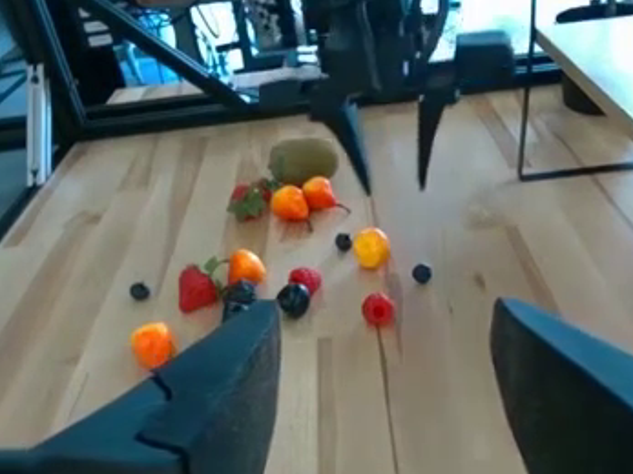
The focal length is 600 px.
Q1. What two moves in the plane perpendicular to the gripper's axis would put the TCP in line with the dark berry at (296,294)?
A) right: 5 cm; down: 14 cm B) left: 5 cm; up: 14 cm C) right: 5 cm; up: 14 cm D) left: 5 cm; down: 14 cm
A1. D)

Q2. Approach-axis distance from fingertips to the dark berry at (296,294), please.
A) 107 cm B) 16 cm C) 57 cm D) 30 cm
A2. D)

